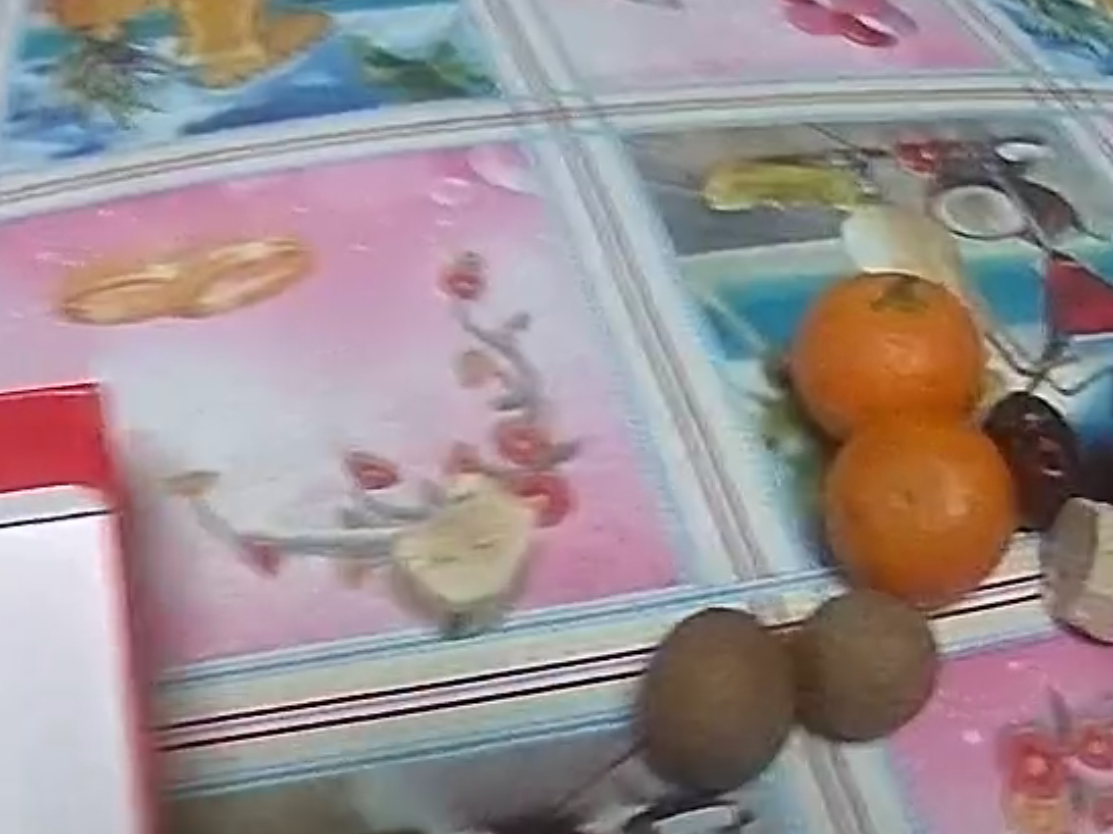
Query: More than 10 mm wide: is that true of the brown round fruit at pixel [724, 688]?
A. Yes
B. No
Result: A
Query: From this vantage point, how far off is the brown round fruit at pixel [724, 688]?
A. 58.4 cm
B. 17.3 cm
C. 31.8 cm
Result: B
